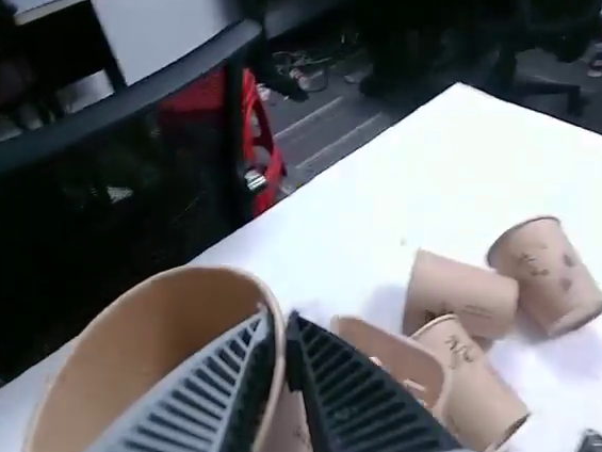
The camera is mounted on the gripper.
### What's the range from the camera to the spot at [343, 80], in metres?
2.20m.

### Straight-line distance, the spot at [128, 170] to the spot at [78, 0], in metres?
1.15m.

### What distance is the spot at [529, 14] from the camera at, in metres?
1.42m.

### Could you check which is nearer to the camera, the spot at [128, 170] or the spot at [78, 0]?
The spot at [128, 170].

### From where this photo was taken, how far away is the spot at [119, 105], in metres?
0.44m.

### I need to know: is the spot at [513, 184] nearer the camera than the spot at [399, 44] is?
Yes.

